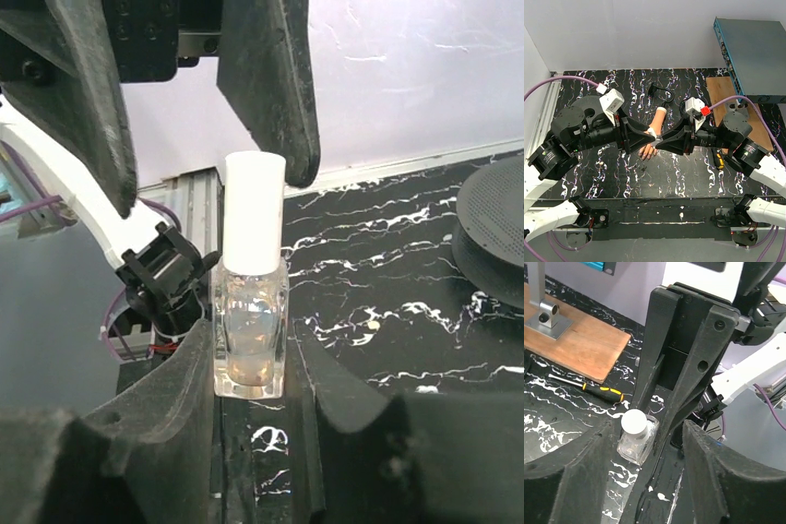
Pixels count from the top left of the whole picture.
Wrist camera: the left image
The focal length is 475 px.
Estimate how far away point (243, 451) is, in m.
0.480
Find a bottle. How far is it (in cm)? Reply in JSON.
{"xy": [247, 315], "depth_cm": 12.6}
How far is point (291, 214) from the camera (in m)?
0.709
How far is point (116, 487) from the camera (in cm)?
4.9
